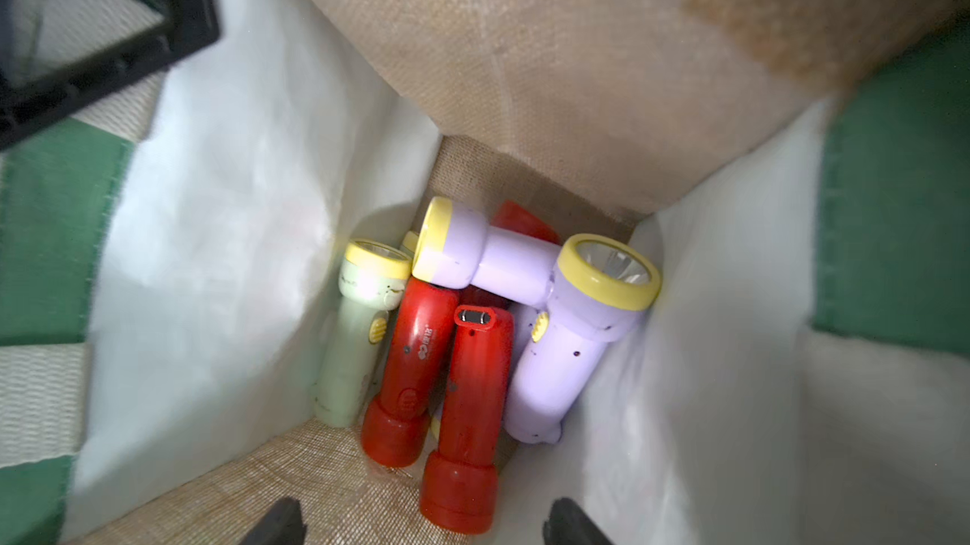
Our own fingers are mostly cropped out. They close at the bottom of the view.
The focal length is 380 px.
Please state the horizontal and vertical adjustment that aligns the gripper's axis with the lilac flashlight at [590, 285]. Use a full sentence.

The sideways and vertical offset from the gripper's axis to the lilac flashlight at [590, 285] is 6.7 cm to the right and 2.3 cm up.

Looking at the image, how far left or right of the fingertips is the red flashlight at [458, 490]? Use a full sentence.

To be in line with the red flashlight at [458, 490], the fingertips should slide 1.5 cm to the right.

how far till the fingertips are even with the lilac flashlight at [590, 285]
Use a full sentence.

The forward offset of the lilac flashlight at [590, 285] from the gripper's fingertips along the gripper's axis is 8.4 cm.

